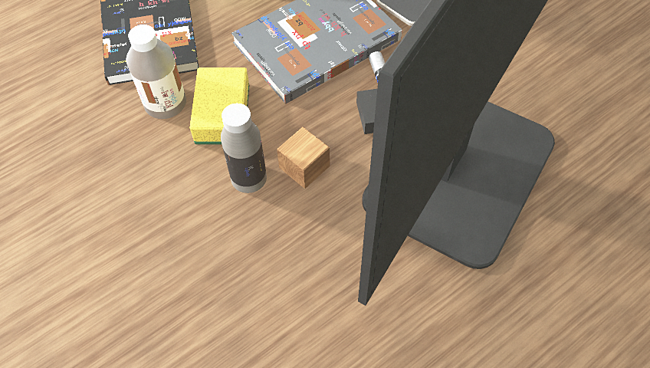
Is the block located at [303, 157] located more distant from the camera compared to the book located at [313, 42]? Return a boolean.

false

How far does the book located at [313, 42] sit from the bottle located at [155, 73]? [centimetres] Tell me briefly.

Roughly 22 cm.

How far from the camera would you say the spot at [150, 69] is? [centimetres] Tell me briefly.

Roughly 78 cm from the viewpoint.

Estimate the camera's range to the bottle located at [155, 73]. [centimetres] Answer in a sentence.

The camera is 79 cm from the bottle located at [155, 73].

Quick one: the spot at [106, 6] nearer the lens than the monitor located at [432, 130]? Return a boolean.

false

15 cm — is the spot at [406, 59] closer than that to the camera? Return a boolean.

false

